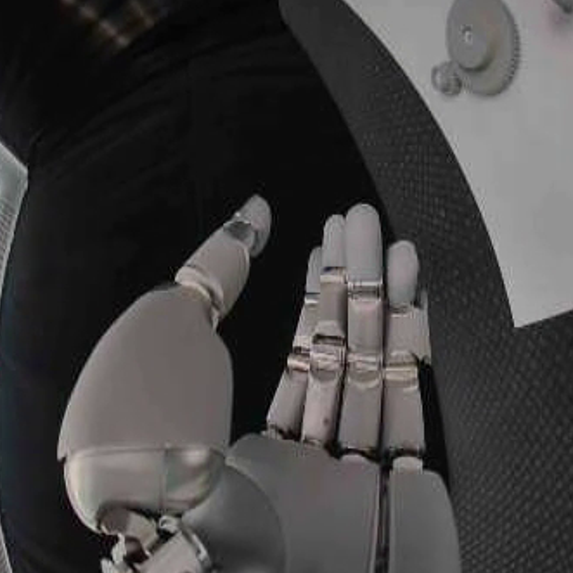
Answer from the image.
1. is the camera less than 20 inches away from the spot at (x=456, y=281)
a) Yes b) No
a) Yes
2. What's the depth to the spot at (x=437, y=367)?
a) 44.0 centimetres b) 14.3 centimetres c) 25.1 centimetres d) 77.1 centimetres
c) 25.1 centimetres
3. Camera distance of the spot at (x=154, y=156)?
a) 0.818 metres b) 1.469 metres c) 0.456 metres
a) 0.818 metres
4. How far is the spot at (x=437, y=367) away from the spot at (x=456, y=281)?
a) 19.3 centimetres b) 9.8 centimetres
b) 9.8 centimetres
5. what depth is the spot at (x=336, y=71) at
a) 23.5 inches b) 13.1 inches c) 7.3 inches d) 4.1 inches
b) 13.1 inches
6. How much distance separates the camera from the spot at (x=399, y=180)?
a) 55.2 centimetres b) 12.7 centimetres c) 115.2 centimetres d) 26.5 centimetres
d) 26.5 centimetres
